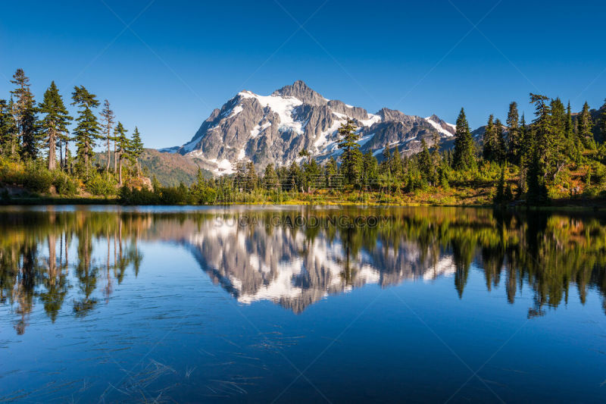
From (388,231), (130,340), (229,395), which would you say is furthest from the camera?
(388,231)

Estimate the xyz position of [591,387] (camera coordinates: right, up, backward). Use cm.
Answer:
(524, -337, -626)

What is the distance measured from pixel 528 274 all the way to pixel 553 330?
6.54 m

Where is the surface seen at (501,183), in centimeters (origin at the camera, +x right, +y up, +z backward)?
(4309, 394, -7462)

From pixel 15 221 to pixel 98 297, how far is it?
29815 millimetres

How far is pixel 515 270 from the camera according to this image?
1549 cm

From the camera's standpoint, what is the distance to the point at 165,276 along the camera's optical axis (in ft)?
47.0

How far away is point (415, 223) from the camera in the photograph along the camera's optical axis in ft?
123

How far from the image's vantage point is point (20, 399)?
5723 mm

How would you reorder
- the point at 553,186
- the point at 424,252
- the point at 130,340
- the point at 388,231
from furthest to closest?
the point at 553,186 > the point at 388,231 > the point at 424,252 > the point at 130,340

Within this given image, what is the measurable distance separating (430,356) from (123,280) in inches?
453

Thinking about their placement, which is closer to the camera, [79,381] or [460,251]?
[79,381]

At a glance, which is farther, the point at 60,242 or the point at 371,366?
the point at 60,242

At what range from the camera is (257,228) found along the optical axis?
1275 inches

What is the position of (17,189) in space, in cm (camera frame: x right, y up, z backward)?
(-5522, 234, -6650)

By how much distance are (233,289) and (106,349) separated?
205 inches

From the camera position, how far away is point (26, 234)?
2395 cm

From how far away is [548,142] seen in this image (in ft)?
254

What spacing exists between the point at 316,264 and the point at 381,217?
3020 centimetres

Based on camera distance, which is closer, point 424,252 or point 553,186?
point 424,252

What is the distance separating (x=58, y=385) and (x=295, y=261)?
12191 mm

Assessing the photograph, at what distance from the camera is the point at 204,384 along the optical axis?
20.4 feet

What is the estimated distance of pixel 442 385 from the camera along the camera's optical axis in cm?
627
